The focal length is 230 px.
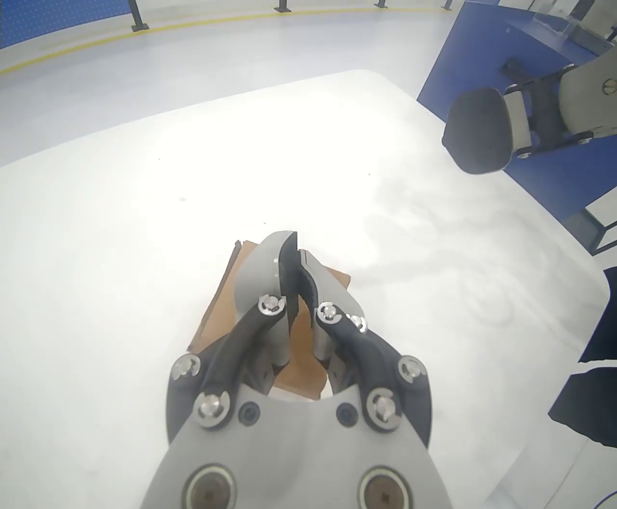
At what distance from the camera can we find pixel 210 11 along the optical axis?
2.062m

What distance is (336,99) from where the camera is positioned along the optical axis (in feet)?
1.359

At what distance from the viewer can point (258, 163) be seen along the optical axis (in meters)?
0.320

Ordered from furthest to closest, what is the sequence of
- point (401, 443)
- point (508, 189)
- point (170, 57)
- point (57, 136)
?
point (170, 57)
point (57, 136)
point (508, 189)
point (401, 443)

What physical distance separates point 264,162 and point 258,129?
71mm

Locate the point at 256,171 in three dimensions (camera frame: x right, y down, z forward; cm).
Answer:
(-5.9, -11.2, 31.2)

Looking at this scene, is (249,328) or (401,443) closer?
(401,443)

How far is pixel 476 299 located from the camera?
25.7 cm

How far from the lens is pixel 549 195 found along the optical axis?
37.2 centimetres

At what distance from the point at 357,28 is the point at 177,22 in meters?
1.800

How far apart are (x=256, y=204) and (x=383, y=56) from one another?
2.601 meters

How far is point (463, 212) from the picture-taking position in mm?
316

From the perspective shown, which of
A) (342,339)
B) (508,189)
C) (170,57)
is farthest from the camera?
(170,57)

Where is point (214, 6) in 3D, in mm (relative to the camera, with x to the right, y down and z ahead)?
(-824, -2400, 2050)

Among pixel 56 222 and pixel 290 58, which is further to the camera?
pixel 290 58

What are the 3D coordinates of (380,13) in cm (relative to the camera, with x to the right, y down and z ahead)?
(96.8, -289.9, 256.3)

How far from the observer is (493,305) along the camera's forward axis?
0.255 meters

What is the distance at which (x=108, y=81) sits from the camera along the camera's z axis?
1506 mm

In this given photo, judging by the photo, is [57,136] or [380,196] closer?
[380,196]

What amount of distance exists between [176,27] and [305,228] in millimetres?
2867

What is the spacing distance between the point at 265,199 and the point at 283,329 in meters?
0.228

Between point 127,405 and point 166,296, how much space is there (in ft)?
0.313

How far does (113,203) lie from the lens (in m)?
0.266
